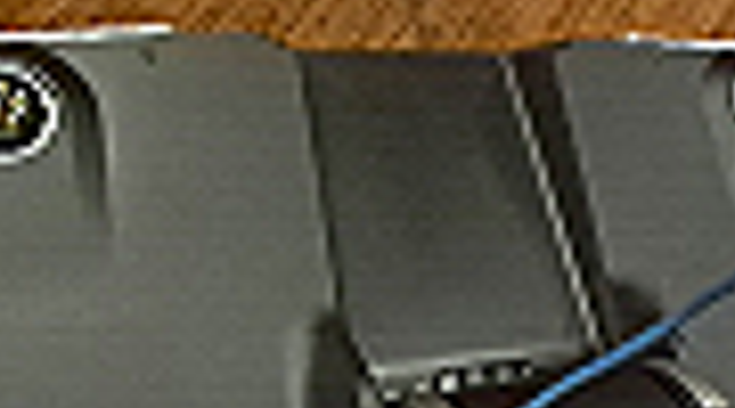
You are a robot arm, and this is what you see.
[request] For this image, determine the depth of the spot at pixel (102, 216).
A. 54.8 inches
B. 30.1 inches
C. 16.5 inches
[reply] C
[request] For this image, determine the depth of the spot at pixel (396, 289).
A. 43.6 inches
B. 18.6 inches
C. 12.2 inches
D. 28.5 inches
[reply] B
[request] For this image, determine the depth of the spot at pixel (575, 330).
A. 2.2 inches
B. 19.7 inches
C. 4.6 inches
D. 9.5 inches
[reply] B
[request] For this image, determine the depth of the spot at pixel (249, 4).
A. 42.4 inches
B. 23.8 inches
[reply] B
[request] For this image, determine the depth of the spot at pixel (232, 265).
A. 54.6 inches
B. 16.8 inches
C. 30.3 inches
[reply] B
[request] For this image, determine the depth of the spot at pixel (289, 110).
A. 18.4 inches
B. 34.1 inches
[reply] A
